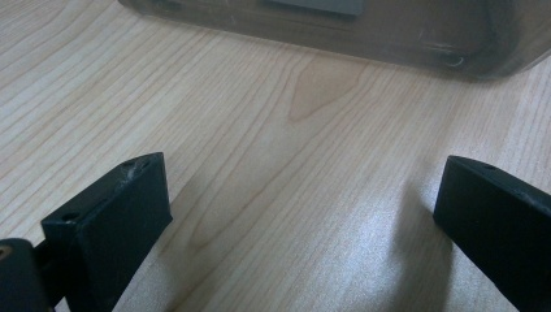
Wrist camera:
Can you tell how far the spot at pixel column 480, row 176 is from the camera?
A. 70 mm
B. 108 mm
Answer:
A. 70 mm
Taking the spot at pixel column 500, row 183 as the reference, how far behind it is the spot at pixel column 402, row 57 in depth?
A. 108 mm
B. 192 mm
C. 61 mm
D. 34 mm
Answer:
C. 61 mm
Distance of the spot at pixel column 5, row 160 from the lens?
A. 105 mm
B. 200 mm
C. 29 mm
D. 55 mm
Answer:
A. 105 mm
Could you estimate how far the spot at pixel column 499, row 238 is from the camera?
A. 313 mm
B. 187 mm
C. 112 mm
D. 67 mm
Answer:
D. 67 mm
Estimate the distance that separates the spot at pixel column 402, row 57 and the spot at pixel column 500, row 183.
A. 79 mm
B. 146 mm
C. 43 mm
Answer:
A. 79 mm
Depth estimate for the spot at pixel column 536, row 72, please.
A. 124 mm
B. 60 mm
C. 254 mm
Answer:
A. 124 mm
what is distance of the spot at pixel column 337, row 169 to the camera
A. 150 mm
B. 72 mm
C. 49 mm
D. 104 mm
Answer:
D. 104 mm
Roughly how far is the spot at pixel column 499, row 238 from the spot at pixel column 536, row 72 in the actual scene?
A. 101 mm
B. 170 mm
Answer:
A. 101 mm
